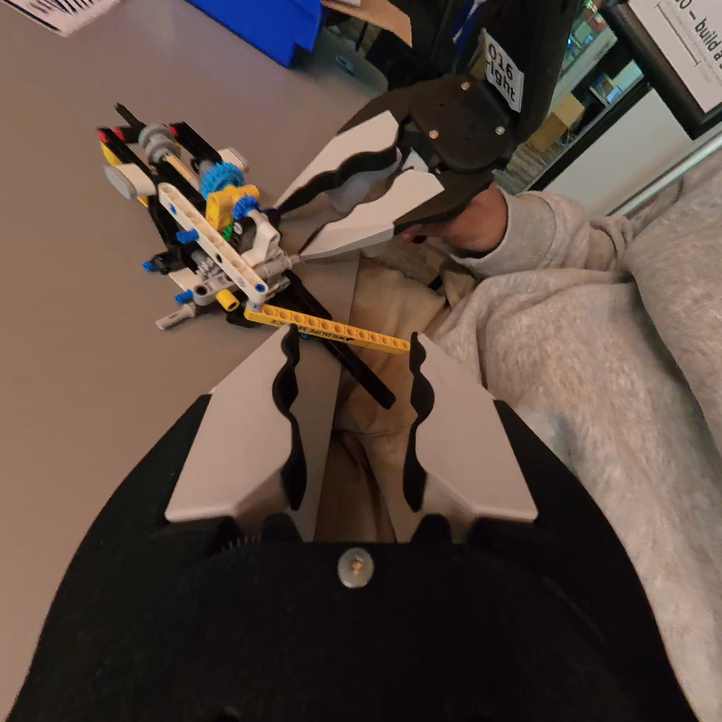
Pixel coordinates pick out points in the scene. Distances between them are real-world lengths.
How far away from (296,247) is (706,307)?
241 millimetres

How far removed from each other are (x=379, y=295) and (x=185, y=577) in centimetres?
23.7

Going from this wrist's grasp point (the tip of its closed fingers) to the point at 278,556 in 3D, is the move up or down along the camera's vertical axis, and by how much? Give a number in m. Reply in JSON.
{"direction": "down", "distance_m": 0.048}

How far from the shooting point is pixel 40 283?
0.137 meters

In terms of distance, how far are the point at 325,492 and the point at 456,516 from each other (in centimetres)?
12.9

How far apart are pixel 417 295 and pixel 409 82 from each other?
1.924 meters

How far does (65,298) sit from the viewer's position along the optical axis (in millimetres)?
139

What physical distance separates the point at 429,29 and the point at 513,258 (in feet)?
6.658

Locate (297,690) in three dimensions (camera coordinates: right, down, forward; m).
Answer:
(-0.008, 0.042, 0.038)

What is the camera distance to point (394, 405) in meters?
0.215

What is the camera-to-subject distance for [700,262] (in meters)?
0.172

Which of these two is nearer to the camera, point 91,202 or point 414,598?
point 414,598

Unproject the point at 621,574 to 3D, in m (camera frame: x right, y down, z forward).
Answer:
(0.046, 0.037, 0.053)

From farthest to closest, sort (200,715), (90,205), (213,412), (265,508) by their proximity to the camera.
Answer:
(90,205) > (213,412) > (265,508) > (200,715)

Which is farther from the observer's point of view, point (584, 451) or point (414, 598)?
point (584, 451)

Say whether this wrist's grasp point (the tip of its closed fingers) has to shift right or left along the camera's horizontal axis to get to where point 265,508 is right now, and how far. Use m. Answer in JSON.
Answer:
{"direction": "left", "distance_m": 0.021}

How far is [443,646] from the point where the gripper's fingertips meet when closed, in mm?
124

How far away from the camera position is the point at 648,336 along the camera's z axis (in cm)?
18.6

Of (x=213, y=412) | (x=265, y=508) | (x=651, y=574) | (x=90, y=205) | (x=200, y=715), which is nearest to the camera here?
(x=200, y=715)

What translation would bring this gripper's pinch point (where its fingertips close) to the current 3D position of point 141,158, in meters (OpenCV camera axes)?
(-0.131, -0.107, 0.029)

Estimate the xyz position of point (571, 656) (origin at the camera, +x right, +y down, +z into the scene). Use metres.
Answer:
(0.029, 0.040, 0.041)

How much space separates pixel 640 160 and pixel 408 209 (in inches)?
115.80

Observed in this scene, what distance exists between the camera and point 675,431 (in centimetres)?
15.4

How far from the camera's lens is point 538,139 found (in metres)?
3.689

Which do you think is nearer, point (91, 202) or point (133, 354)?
point (133, 354)

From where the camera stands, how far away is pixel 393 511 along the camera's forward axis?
0.192 meters

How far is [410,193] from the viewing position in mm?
196
